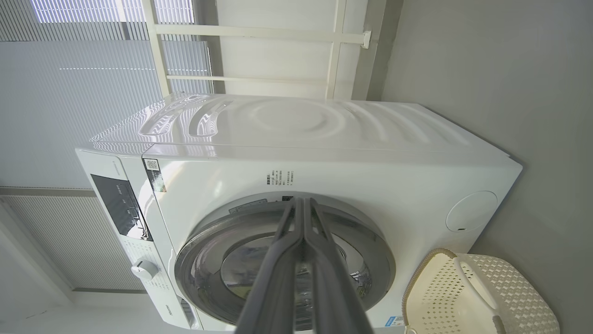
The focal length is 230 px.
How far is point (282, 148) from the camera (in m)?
0.390
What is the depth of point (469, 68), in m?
0.538
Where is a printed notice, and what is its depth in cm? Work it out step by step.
Location: (280, 176)
Opposite edges: (266, 177), (293, 177)
Apparent span = 293 - 266 = 27 px
Physical span ≈ 4.5 cm
Depth = focal length * physical span / apparent span = 230 * 4.5 / 27 = 38.3 cm
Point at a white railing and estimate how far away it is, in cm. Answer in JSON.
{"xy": [334, 36], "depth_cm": 93.0}
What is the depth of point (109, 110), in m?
1.113
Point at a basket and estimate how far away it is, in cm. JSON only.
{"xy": [454, 295], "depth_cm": 53.1}
